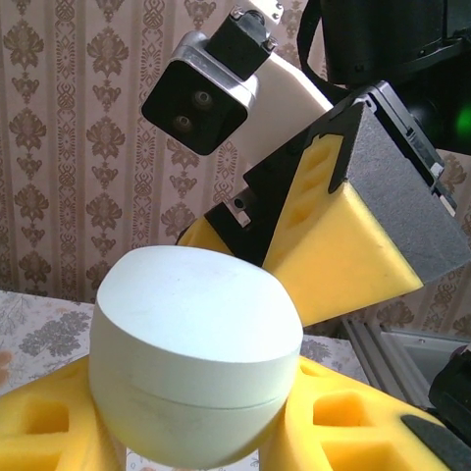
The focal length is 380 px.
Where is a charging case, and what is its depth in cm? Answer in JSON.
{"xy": [195, 331], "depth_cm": 6.7}
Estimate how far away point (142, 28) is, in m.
0.591
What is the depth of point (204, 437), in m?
0.068
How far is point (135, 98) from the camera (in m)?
0.629
